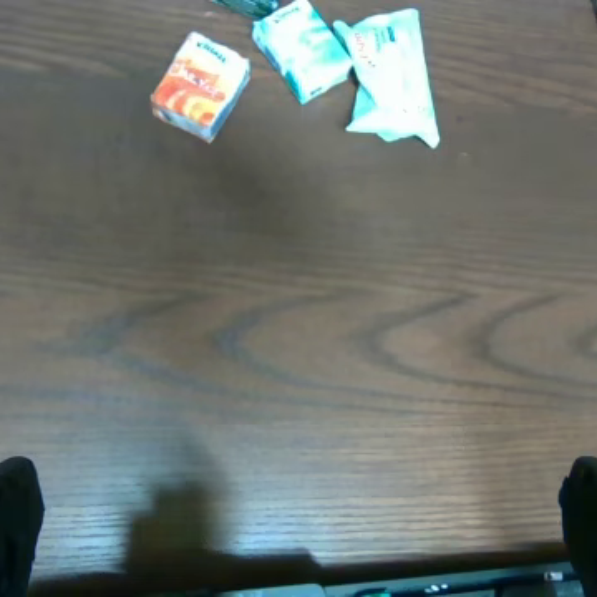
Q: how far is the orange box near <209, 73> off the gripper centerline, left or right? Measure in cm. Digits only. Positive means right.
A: -6.7
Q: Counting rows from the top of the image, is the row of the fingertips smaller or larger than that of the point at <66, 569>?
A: smaller
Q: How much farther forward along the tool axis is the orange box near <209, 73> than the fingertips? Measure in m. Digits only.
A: 0.385
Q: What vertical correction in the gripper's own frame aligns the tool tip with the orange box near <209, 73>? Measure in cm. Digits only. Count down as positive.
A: -4.6
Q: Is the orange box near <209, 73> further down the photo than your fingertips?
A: no
